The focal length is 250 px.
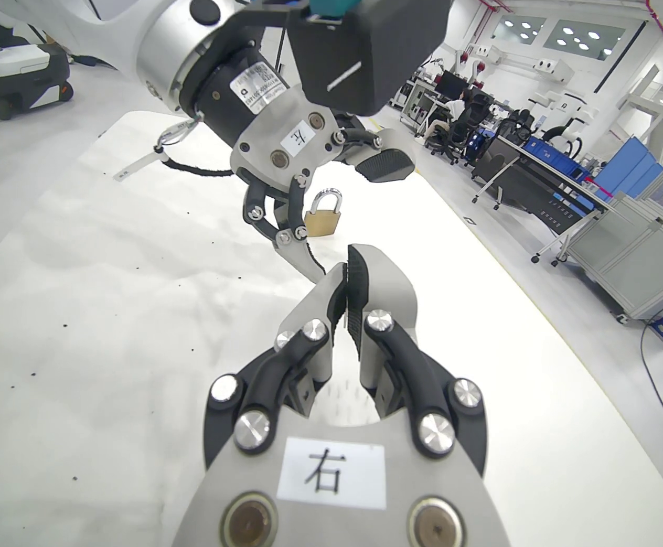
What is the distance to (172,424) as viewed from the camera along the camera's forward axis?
144 millimetres

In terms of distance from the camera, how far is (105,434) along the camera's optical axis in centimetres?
13.0

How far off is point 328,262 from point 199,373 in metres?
0.164

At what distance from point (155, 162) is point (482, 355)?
45.9cm

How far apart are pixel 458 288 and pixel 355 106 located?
28.7cm

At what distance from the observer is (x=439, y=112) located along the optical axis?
3.841 m

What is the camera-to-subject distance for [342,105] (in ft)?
0.315

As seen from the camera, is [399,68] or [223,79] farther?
[223,79]

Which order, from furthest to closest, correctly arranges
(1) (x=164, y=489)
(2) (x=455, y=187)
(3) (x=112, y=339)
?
(2) (x=455, y=187), (3) (x=112, y=339), (1) (x=164, y=489)

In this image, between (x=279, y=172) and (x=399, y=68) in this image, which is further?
(x=279, y=172)

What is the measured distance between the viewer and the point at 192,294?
0.674 feet

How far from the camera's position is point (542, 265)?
2.211 m

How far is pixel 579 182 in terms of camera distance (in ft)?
6.887

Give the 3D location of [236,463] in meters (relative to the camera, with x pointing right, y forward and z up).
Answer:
(-0.021, 0.055, -0.042)

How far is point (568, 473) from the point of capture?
0.615ft

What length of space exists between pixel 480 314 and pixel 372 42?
0.301 metres

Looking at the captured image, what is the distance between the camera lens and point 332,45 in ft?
0.270

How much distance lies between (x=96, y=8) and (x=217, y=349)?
0.209m

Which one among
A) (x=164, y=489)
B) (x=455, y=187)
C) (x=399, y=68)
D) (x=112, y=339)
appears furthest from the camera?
(x=455, y=187)

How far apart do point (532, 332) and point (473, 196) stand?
3.269m

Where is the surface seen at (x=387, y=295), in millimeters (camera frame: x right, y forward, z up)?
(22, 98, -8)

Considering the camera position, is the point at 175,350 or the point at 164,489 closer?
the point at 164,489

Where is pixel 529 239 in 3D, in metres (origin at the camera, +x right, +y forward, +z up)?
(2.108, 2.569, 0.362)
